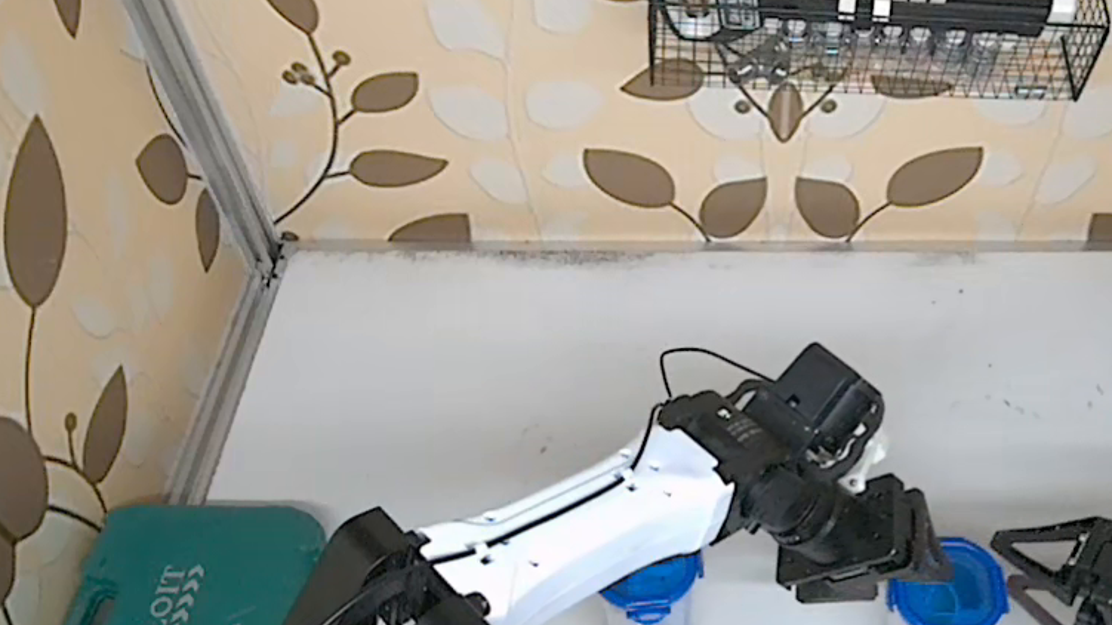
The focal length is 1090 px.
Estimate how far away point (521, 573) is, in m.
0.514
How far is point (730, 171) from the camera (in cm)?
117.9
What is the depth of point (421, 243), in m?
1.255
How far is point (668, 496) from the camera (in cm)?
58.1
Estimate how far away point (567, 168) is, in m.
1.178
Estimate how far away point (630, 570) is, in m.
0.582
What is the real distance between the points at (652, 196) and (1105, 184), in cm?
49.5
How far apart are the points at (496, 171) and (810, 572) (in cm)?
62.9
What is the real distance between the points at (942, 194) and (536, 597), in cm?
82.4
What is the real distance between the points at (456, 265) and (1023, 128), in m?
0.632
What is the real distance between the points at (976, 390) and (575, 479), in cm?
63.1
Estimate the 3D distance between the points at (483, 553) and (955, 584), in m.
0.434
